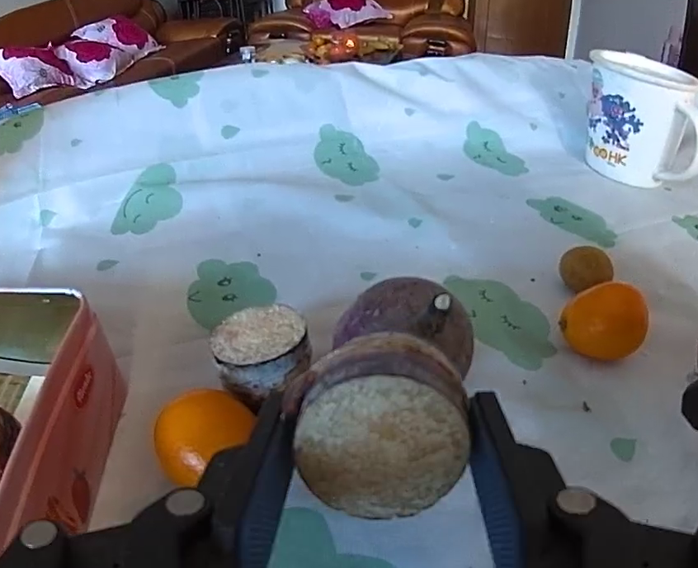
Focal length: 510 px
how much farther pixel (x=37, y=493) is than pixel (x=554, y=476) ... 0.03 m
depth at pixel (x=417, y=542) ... 0.14 m
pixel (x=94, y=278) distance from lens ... 0.26 m
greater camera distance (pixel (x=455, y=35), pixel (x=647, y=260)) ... Pixel (x=455, y=35)
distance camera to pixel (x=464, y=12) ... 3.34 m
